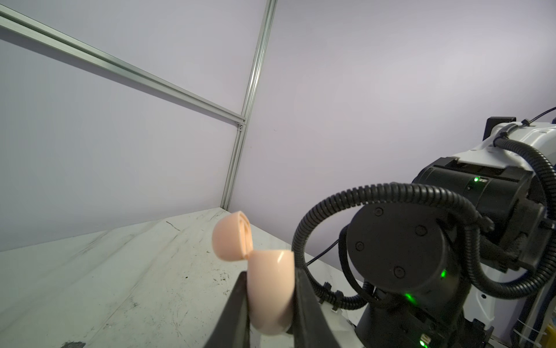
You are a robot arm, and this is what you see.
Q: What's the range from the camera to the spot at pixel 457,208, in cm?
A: About 10.5cm from the camera.
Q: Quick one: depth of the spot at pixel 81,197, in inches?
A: 18.6in or so.
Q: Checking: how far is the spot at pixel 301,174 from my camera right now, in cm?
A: The spot at pixel 301,174 sits about 79.7cm away.
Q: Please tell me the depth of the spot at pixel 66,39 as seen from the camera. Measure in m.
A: Close to 0.367m.
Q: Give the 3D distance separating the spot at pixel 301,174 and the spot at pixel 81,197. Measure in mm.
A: That's roughly 664mm.
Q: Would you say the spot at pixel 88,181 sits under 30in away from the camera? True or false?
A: True.
